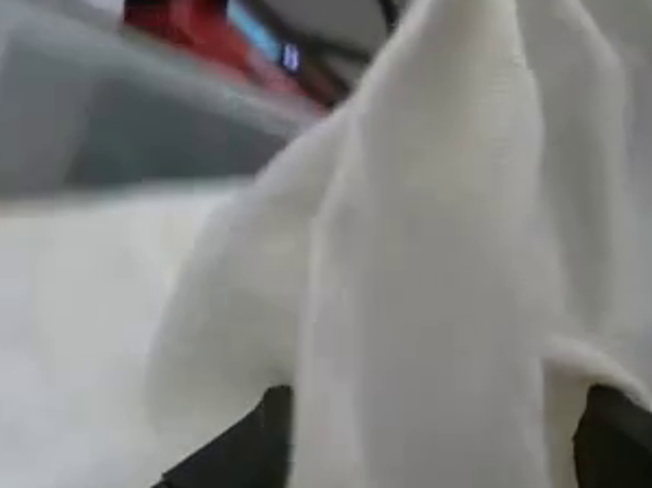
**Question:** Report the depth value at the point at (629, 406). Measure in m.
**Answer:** Close to 0.09 m.

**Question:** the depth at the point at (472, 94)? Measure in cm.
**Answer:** I'd say 10 cm.

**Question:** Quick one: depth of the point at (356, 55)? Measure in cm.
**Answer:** 209 cm, roughly.

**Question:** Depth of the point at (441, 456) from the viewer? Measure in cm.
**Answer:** 10 cm or so.

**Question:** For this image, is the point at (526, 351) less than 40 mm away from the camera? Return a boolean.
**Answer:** false

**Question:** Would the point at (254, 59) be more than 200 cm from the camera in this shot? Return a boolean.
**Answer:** false

